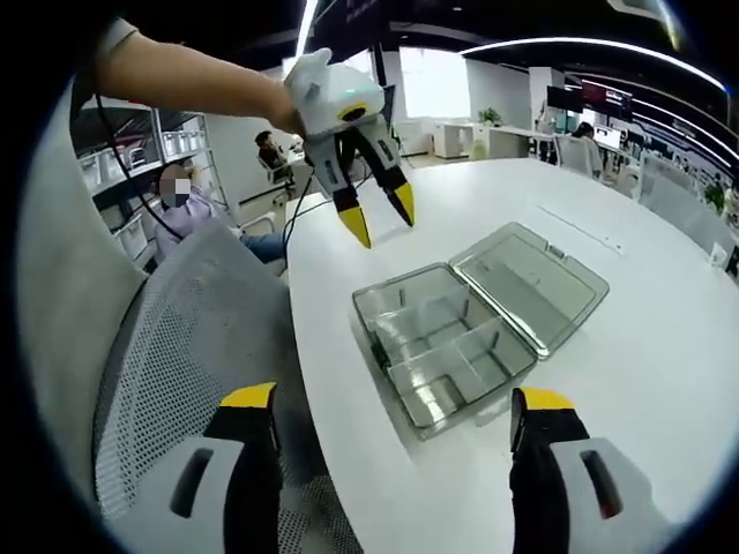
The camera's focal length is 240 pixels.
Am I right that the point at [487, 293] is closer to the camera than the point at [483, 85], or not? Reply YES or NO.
YES
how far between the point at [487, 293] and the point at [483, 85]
571.8 centimeters
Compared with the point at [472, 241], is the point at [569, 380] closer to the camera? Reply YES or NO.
YES
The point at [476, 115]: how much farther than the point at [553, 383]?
383.7 centimeters
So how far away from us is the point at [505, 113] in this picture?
404.5 centimeters
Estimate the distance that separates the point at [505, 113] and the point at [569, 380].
596.3 centimeters
